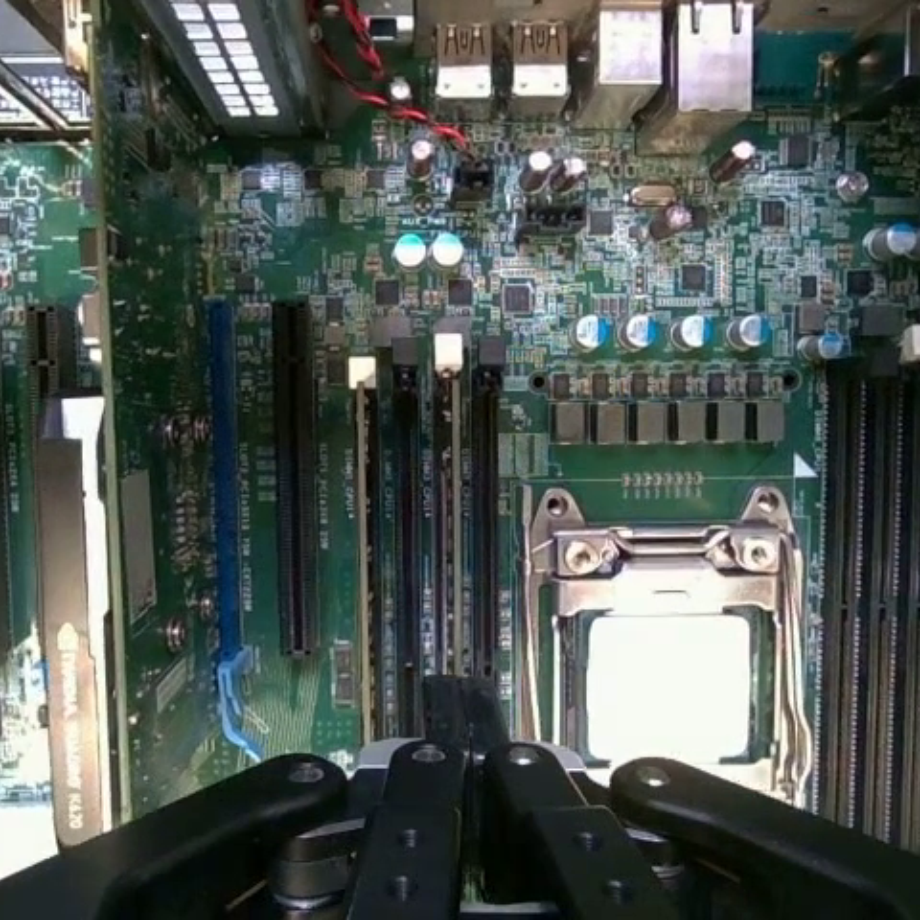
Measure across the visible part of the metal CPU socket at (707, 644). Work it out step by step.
Physical size ~ 6.7 cm
Edges: (553, 646), (802, 643)
Apparent size = sqrt((802 - 553)**2 + (646 - 643)**2) = 249 px
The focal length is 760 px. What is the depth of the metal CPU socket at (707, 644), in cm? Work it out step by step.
Depth = focal length * physical size / apparent size = 760 * 6.7 / 249 = 20.4 cm
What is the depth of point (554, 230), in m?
0.190
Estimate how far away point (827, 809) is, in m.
0.203
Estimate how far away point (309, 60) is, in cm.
16.2
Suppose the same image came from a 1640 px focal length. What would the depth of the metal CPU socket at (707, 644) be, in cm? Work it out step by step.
Depth = focal length * physical size / apparent size = 1640 * 6.7 / 249 = 44.1 cm
